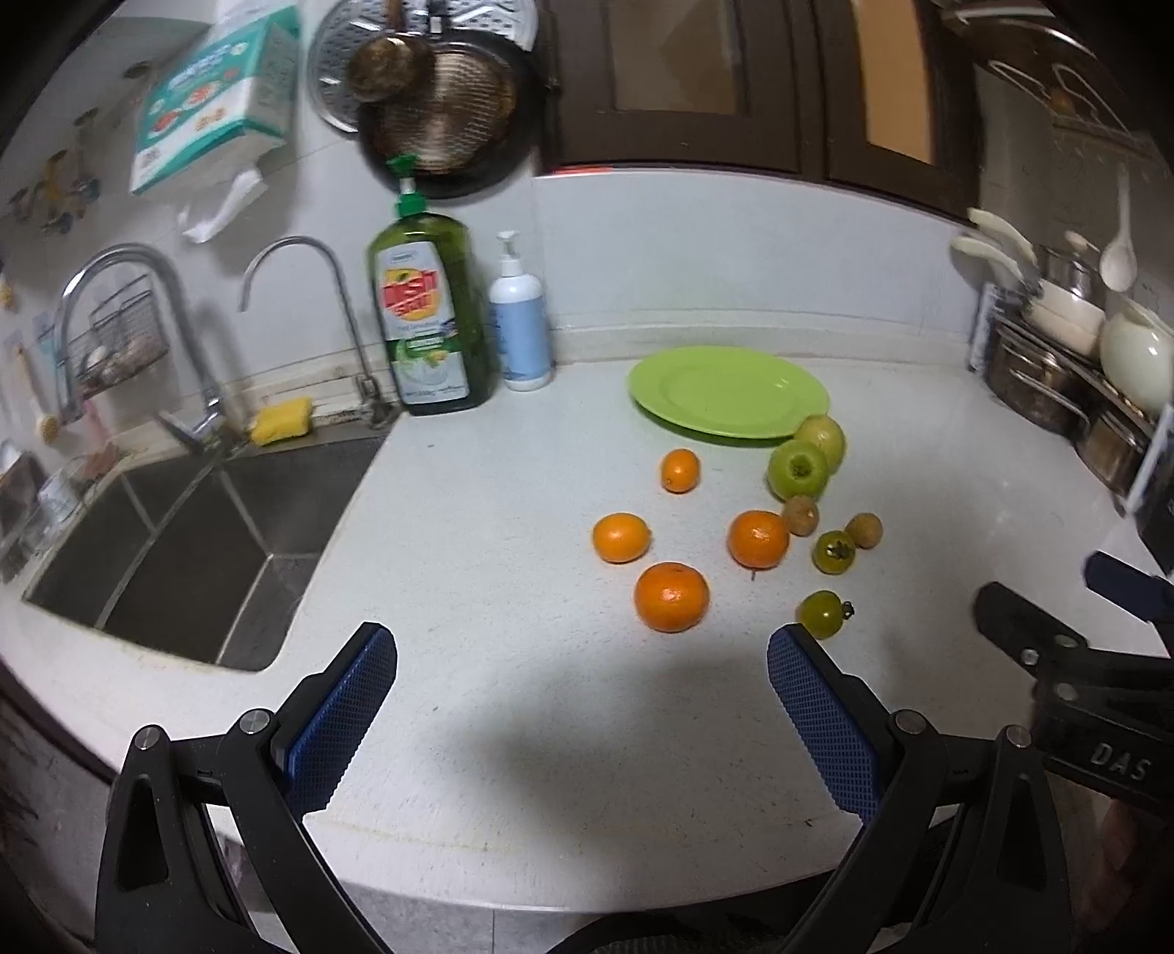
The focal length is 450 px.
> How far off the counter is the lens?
The camera is 22.6 cm above the counter.
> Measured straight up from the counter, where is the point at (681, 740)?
Measured up from the counter, the point at (681, 740) is at 0.0 cm.
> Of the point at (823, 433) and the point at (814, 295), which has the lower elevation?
The one that's lower is the point at (823, 433).
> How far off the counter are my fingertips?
The tool tip's height over the counter is 11.7 cm.
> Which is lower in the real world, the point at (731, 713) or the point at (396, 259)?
Of the point at (731, 713) and the point at (396, 259), the point at (731, 713) is lower.
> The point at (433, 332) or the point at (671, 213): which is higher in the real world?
Of the point at (433, 332) and the point at (671, 213), the point at (671, 213) is higher.
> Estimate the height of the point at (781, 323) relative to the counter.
The point at (781, 323) is 4.8 cm above the counter.
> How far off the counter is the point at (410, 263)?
The point at (410, 263) is 17.9 cm above the counter.
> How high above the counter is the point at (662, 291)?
Relative to the counter, the height of the point at (662, 291) is 9.0 cm.
